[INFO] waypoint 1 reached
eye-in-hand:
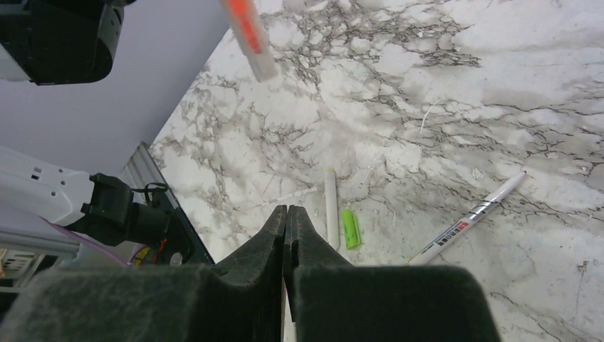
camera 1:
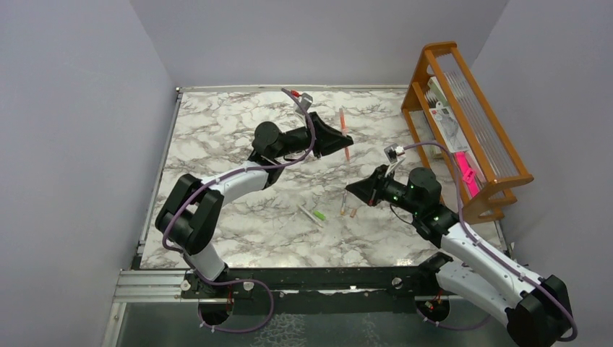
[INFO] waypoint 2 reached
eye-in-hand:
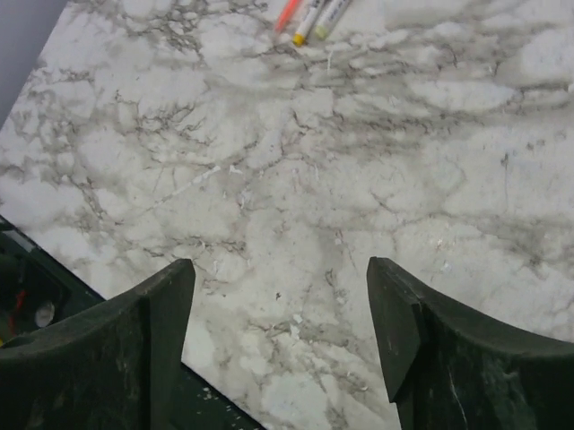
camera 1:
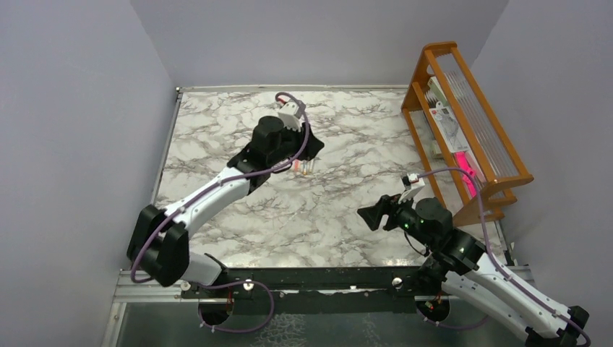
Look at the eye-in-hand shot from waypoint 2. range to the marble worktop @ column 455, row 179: 274 mm
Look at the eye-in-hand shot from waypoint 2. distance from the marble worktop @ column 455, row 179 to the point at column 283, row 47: 220 mm
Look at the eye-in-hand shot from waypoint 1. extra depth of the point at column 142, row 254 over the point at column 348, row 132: 169 mm
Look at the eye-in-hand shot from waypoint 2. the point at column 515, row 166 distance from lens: 257 mm
